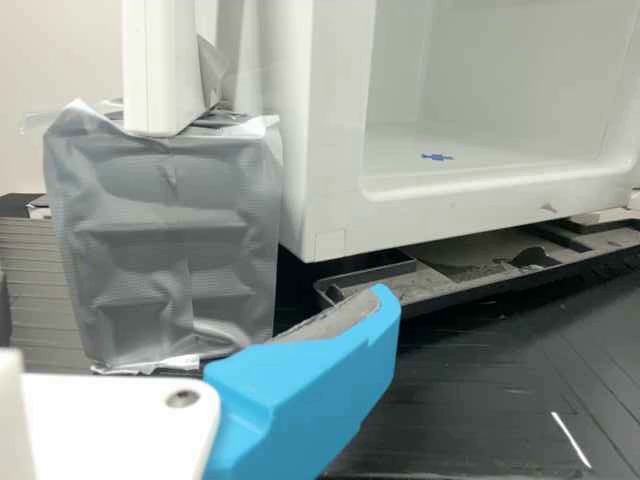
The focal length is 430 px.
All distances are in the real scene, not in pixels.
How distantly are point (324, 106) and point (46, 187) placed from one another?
0.124 m

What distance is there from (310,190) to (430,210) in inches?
3.32

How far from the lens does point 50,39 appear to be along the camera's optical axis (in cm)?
83.5

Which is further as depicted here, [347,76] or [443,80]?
[443,80]

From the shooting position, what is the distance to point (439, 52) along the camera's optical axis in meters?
0.533

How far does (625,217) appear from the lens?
0.385 metres

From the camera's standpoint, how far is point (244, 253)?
208mm

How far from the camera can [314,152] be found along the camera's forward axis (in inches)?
8.38

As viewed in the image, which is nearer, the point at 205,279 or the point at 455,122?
the point at 205,279

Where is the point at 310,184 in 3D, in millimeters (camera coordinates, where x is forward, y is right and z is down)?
(218, -7, -28)

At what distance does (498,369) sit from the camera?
0.222m

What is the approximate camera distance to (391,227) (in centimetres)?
25.3

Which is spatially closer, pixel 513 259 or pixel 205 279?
pixel 205 279

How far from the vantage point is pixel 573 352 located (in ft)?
0.778

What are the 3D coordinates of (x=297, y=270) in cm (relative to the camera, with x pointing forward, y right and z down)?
(30.1, -1.8, 2.1)

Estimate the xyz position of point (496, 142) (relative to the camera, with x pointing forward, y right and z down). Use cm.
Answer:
(45.2, 17.7, -10.0)

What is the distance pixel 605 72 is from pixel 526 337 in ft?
0.871

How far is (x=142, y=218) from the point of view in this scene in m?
0.190

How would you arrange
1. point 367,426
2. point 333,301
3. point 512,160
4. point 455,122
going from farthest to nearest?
point 455,122, point 512,160, point 333,301, point 367,426

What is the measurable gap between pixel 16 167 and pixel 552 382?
1.053 meters

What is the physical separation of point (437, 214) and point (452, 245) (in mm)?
60

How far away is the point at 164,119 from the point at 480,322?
0.667 feet

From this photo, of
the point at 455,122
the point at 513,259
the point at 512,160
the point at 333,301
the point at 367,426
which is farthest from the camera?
the point at 455,122
